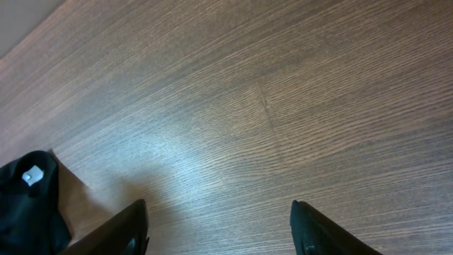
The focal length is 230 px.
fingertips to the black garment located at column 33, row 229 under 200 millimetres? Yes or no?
no
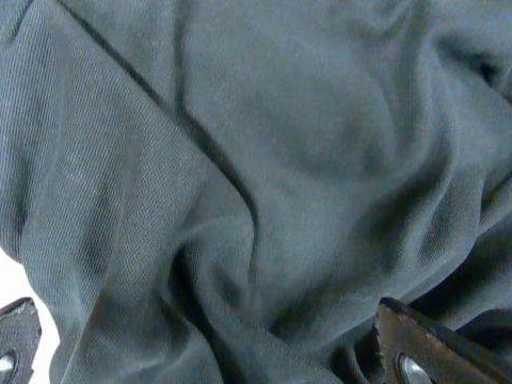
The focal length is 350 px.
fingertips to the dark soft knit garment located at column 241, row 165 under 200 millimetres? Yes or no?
yes
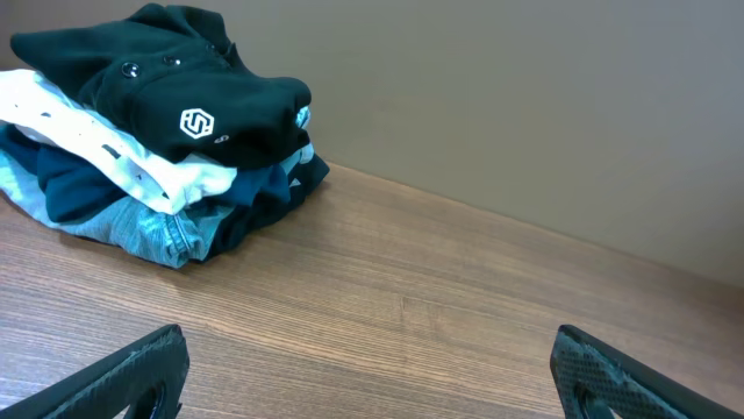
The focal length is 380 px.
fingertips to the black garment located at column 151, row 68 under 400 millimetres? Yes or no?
yes
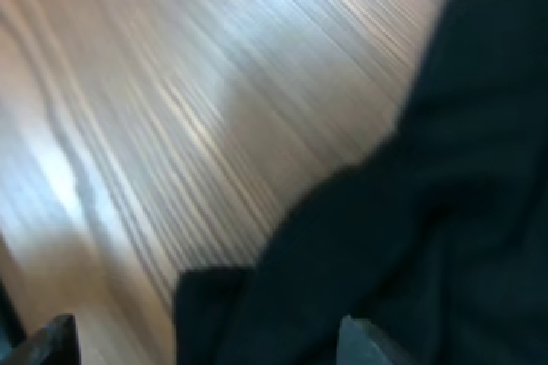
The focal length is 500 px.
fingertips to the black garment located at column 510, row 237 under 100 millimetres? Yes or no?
no
